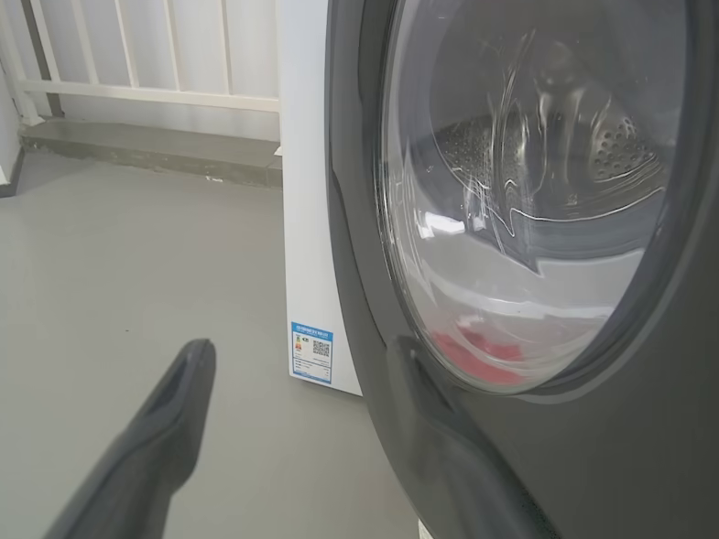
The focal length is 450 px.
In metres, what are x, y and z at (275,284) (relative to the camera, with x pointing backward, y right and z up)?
(-0.968, -0.186, -0.033)

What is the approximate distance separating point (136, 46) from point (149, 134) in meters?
0.273

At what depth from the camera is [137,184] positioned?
4.513 ft

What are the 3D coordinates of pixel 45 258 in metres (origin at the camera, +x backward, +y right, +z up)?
(-0.993, -0.767, 0.028)

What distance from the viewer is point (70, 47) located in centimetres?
131.4

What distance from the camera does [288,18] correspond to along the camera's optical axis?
1.421 ft

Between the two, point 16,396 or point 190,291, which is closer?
point 16,396

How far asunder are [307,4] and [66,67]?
53.63 inches

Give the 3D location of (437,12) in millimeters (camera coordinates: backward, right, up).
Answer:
(-422, 71, 238)

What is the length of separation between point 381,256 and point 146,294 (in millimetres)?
629

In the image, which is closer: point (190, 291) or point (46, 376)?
point (46, 376)

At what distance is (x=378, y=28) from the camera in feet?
1.359

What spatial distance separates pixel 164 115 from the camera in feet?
4.580

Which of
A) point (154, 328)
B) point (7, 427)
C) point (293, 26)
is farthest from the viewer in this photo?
point (154, 328)

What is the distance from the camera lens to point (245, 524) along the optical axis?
0.518 meters

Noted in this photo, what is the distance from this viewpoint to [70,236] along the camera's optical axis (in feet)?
3.556

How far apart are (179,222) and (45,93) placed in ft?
2.595

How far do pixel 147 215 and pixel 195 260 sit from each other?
0.302m

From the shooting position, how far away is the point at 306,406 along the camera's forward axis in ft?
2.260

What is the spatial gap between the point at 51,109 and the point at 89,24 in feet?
1.182

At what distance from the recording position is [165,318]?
0.836 metres

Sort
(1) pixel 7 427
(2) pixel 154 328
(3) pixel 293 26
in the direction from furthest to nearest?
(2) pixel 154 328, (1) pixel 7 427, (3) pixel 293 26

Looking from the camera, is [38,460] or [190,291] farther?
[190,291]
